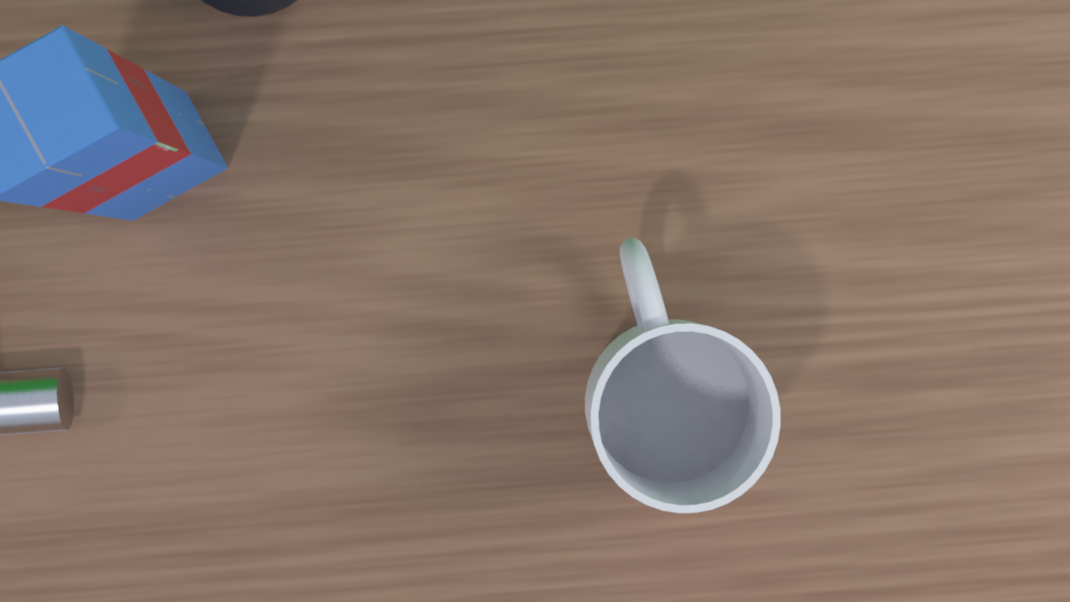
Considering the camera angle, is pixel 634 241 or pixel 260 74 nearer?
pixel 634 241

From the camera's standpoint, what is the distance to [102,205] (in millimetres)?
687

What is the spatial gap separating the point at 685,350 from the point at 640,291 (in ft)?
0.247

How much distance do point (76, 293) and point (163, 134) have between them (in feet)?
0.495

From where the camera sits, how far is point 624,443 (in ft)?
2.506

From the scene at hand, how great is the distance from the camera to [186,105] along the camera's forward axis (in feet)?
2.437

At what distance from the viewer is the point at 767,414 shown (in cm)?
70.1

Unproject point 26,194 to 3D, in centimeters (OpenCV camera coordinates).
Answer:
(-16.9, -3.6, 58.9)

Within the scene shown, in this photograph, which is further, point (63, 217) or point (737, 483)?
point (63, 217)

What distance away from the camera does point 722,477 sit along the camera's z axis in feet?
2.403

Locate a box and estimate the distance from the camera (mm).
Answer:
[95, 131], 565 mm

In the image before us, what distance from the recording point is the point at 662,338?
2.504ft

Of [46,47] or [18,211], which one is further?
[18,211]

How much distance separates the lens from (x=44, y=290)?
76.7cm

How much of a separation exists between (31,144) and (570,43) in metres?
0.275

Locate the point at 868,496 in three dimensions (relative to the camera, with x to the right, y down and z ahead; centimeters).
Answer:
(14.5, 8.5, 76.8)

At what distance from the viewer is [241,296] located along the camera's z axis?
0.767m

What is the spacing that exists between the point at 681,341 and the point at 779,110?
10.9 cm
